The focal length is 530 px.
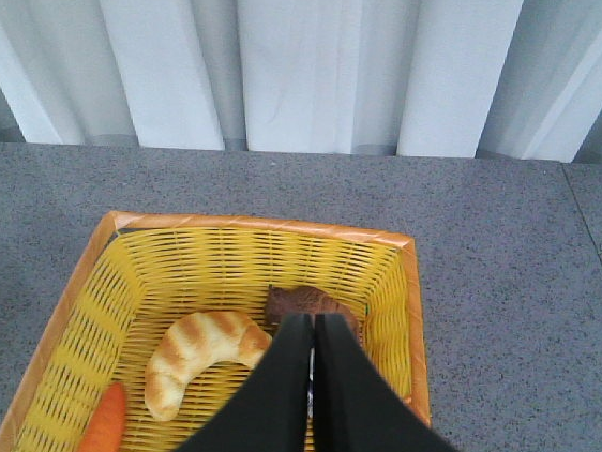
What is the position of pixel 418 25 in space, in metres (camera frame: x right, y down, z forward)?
(0.115, -0.197, 0.517)

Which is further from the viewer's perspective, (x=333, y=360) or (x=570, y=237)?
(x=570, y=237)

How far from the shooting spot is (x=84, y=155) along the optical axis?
625 mm

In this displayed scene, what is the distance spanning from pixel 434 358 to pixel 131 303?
0.916 feet

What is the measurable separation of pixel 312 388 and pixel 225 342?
0.353 meters

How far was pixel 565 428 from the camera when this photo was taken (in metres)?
0.441

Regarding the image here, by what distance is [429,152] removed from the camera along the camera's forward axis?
2.091 ft

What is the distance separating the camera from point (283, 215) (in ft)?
1.893

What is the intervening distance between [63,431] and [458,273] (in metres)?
0.377

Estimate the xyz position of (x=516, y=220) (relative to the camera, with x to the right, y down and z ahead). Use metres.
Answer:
(0.239, -0.007, 0.581)

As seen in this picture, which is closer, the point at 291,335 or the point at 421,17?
the point at 291,335

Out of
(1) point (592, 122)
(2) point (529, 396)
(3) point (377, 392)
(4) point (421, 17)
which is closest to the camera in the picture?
(3) point (377, 392)

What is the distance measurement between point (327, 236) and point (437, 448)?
1.370 ft

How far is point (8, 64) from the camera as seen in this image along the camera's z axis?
55.0 cm

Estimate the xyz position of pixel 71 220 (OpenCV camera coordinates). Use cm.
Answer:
(-24.3, -0.6, 56.6)

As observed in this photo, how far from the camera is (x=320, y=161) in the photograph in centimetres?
63.2

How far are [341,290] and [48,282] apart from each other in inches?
11.10

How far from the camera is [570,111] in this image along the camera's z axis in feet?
1.906

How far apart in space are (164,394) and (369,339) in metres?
0.179

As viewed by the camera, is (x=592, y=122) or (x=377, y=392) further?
(x=592, y=122)

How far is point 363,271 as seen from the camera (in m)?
0.494

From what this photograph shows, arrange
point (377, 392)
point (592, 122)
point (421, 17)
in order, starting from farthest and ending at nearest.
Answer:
point (592, 122), point (421, 17), point (377, 392)

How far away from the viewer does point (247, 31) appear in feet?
1.692
